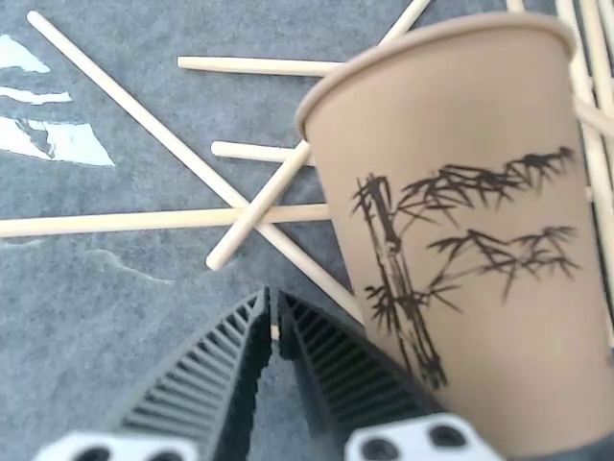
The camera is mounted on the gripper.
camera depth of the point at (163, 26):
18.3 centimetres
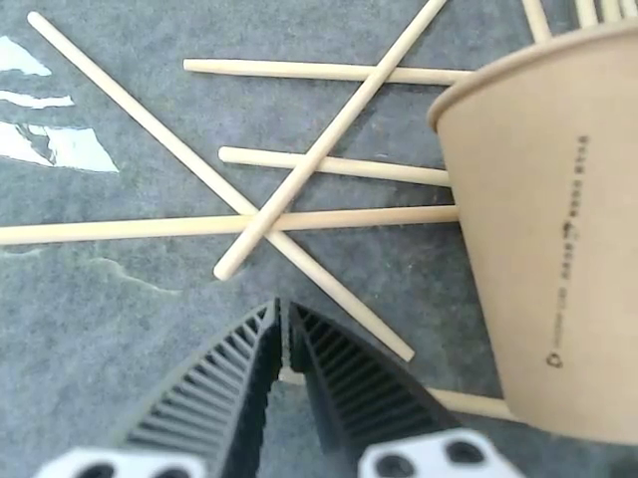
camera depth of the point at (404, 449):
7.0 centimetres
